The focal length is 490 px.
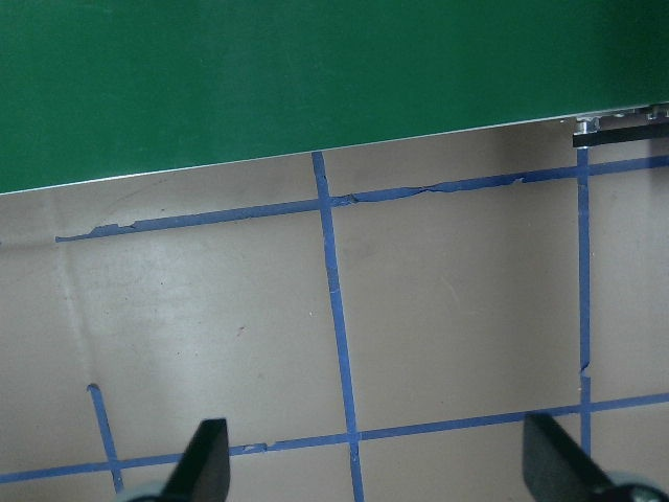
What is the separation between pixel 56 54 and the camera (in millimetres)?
345

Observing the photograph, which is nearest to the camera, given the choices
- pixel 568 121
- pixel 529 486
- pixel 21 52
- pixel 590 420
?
pixel 529 486

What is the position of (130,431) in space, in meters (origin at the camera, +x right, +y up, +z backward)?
(-0.208, -0.182, -0.489)

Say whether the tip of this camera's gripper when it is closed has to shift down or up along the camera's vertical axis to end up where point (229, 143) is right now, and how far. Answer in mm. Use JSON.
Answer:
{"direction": "up", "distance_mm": 137}

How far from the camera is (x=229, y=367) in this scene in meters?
0.477

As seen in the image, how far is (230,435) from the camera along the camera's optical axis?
492 millimetres

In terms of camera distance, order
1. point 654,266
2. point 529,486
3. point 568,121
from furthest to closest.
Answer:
1. point 654,266
2. point 568,121
3. point 529,486

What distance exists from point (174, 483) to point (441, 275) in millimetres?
378

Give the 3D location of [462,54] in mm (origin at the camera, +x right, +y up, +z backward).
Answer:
(91, 142, -352)

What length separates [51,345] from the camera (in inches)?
18.44

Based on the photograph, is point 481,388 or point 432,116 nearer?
point 432,116

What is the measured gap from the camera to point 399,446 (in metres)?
0.498

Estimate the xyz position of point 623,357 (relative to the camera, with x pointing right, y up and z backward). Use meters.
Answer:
(0.286, -0.106, -0.483)

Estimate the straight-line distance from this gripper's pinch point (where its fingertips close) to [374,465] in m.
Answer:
0.381

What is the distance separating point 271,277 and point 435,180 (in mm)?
177

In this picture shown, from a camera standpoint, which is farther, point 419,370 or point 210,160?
point 419,370

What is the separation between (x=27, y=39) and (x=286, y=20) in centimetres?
18.4

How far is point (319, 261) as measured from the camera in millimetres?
457

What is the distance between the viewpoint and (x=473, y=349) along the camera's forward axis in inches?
18.82

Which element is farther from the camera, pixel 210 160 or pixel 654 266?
pixel 654 266

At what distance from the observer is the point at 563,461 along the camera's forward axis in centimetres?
11.8

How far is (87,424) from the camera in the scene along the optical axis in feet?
1.595

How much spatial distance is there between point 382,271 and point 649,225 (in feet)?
0.838

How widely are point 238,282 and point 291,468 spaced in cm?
20.3

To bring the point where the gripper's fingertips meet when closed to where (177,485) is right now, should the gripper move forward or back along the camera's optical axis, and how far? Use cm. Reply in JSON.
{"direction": "back", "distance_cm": 4.9}

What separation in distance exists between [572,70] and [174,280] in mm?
377

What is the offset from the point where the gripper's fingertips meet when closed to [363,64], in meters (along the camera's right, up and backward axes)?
(0.007, 0.193, -0.192)
